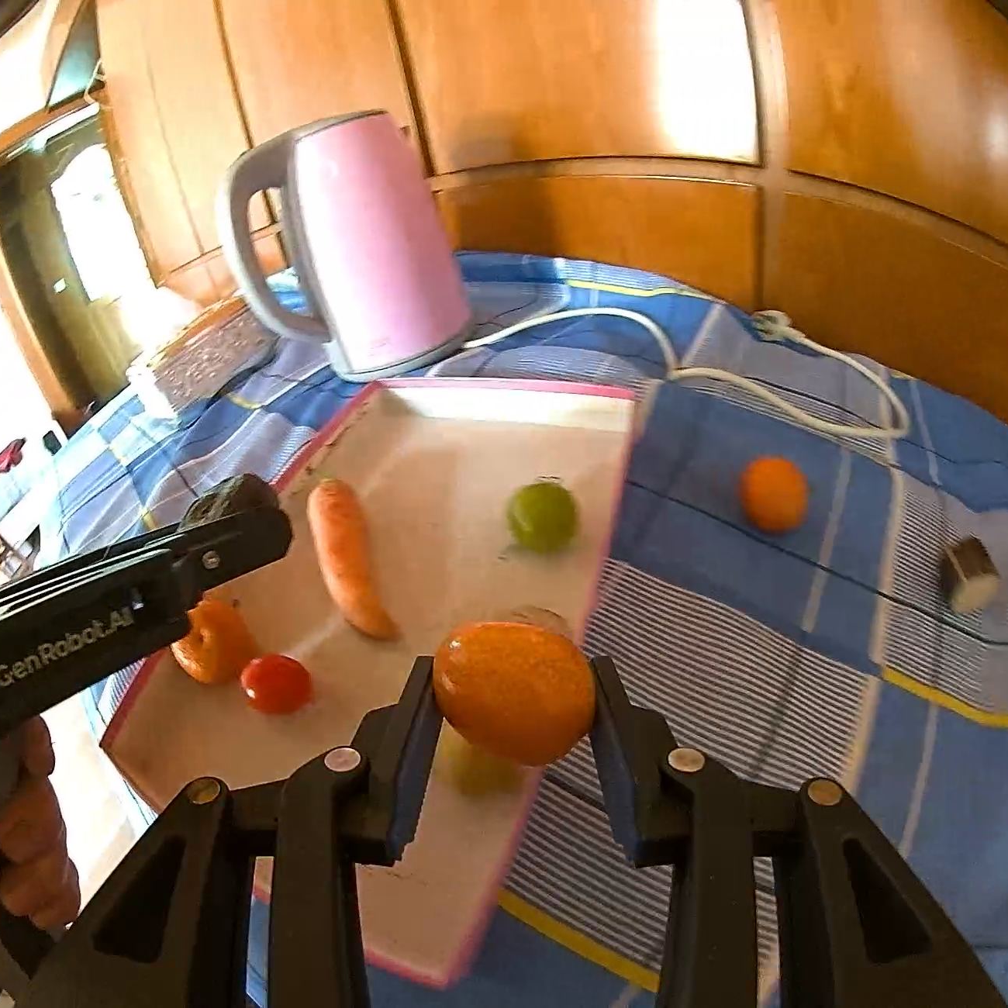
- What's the actual width across the orange at 512,687?
- 0.036 m
- If you measured from the camera, would the orange at 512,687 or the pink appliance be closer?
- The orange
